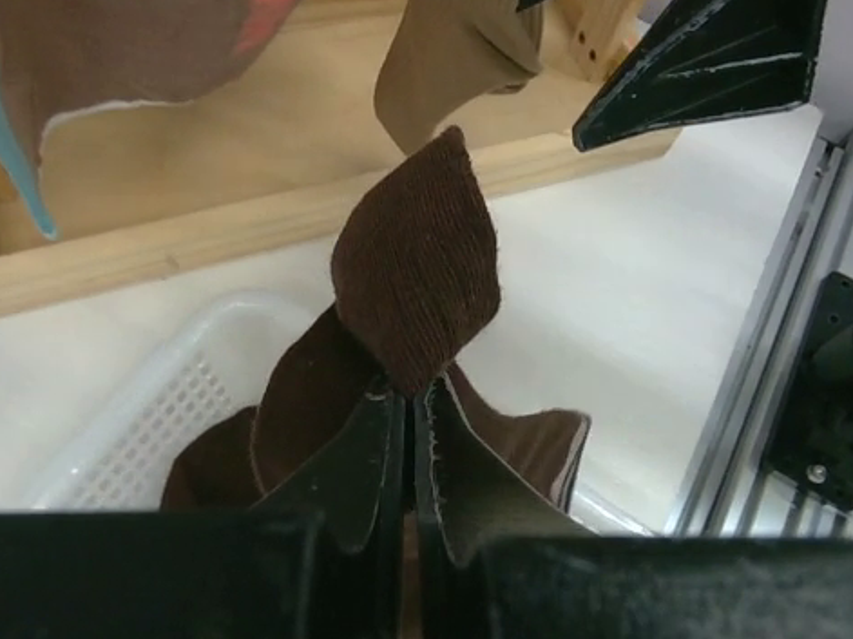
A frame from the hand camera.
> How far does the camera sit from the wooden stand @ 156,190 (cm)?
about 55.2 centimeters
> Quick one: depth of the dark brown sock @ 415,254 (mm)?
about 133 millimeters
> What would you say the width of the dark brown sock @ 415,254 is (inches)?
about 1.4 inches
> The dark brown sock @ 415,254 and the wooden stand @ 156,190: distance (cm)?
about 46.9 centimeters
